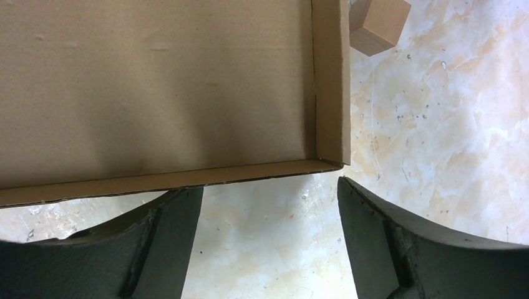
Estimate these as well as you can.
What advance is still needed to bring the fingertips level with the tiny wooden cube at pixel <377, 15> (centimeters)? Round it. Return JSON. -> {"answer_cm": 7}
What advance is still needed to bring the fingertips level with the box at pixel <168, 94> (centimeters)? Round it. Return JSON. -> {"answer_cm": 3}
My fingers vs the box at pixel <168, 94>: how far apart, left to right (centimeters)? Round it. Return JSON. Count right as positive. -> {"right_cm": -5}
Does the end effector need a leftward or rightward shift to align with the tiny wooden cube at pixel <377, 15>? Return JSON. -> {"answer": "right"}
